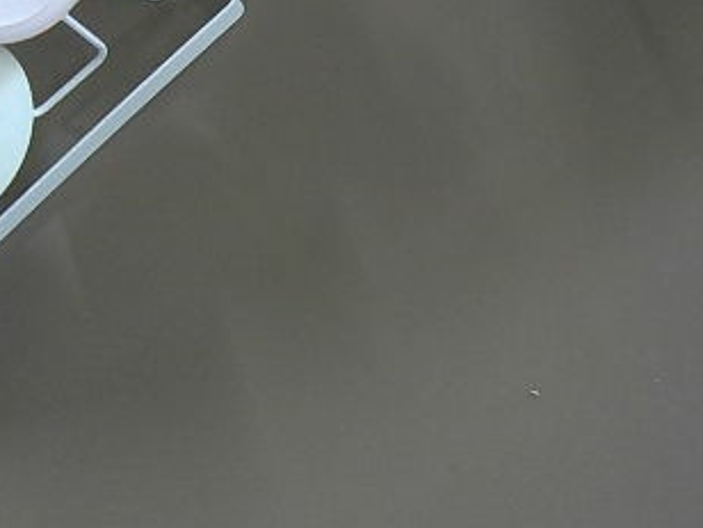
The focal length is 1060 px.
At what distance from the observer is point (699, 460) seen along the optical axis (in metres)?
0.409

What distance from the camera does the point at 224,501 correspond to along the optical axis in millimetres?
435

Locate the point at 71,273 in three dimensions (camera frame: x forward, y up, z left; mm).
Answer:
(458, -4, 118)

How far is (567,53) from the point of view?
43.8cm

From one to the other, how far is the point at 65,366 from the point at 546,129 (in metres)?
0.223

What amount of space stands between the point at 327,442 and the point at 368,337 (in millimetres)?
45

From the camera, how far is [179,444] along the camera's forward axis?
0.441 metres

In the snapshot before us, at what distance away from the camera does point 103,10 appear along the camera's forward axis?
0.469 meters

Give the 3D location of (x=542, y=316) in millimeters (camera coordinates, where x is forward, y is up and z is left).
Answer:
(425, -21, -77)

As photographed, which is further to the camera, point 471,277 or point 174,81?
point 174,81

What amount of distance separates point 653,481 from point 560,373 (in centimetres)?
5.4

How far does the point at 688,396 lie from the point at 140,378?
22.1cm

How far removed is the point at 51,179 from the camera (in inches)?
18.06

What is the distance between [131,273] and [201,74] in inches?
3.56

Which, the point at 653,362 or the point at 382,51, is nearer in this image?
the point at 653,362

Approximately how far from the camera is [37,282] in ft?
1.509

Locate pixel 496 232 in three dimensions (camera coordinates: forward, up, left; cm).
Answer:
(43.3, 1.3, -5.9)

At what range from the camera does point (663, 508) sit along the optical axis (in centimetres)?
40.9

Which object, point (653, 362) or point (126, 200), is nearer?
point (653, 362)

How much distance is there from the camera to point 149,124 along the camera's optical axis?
1.515ft

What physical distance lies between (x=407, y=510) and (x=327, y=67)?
0.186 m
